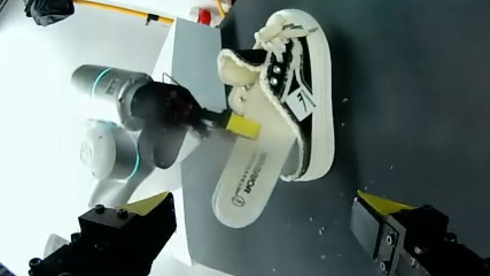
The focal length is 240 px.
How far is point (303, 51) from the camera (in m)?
0.312
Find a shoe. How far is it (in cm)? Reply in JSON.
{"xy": [288, 62], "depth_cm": 30.6}
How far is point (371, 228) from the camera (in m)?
0.079
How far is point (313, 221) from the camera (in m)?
0.309
